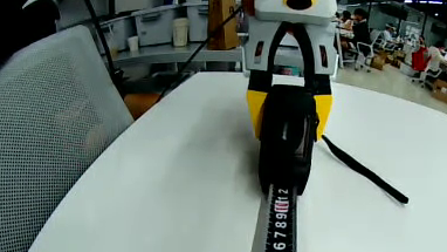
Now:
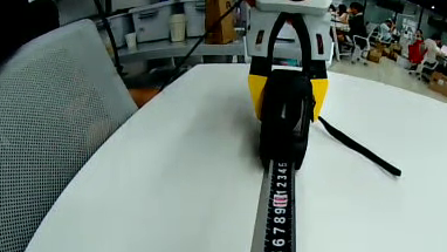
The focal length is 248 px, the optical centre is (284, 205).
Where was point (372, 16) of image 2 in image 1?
[376, 23]
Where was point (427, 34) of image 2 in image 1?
[430, 41]
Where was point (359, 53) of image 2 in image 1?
[363, 60]
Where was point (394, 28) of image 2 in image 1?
[398, 35]
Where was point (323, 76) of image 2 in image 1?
[327, 92]
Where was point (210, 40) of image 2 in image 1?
[211, 46]
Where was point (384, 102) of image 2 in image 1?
[388, 115]
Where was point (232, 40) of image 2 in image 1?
[234, 46]
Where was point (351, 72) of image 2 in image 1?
[355, 80]
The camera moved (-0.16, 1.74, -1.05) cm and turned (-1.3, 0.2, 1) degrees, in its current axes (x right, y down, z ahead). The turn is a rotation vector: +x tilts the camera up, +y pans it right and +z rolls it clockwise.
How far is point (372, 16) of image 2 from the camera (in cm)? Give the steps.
Match in image 1: (376, 23)
Lens distortion: too large to triangulate
Depth ≈ 387.6 cm
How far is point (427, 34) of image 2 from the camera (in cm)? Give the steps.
Match in image 1: (430, 41)
Lens distortion: too large to triangulate
Depth ≈ 380.1 cm
